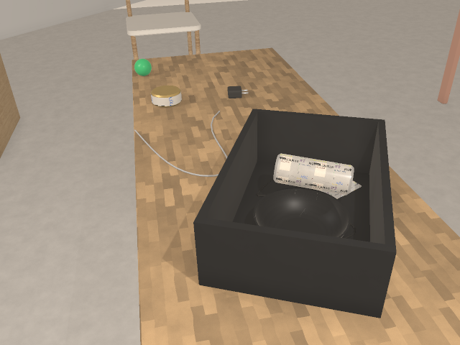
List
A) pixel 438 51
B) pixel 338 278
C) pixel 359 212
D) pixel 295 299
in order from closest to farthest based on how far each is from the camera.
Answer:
pixel 338 278
pixel 295 299
pixel 359 212
pixel 438 51

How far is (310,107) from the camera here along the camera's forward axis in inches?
46.55

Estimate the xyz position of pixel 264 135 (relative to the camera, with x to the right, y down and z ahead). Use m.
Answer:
(0.071, -0.077, 0.906)

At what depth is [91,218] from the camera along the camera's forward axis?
5.861 ft

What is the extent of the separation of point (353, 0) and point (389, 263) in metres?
5.43

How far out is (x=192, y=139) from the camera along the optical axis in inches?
40.99

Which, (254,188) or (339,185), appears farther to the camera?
(254,188)

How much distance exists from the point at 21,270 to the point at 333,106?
1929 mm

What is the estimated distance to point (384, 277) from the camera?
0.55m

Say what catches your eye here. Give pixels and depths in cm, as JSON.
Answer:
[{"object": "plug", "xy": [236, 92], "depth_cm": 123.5}]

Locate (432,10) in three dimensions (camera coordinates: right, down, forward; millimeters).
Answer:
(2220, -1778, 4755)

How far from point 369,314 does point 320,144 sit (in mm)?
385

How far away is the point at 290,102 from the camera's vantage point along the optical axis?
1.21 metres

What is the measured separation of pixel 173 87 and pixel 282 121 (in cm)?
47.1

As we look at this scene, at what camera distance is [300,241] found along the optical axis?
55.5 centimetres

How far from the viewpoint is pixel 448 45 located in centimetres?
365.6

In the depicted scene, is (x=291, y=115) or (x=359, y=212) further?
(x=291, y=115)

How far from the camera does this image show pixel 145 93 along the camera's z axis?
1301 mm
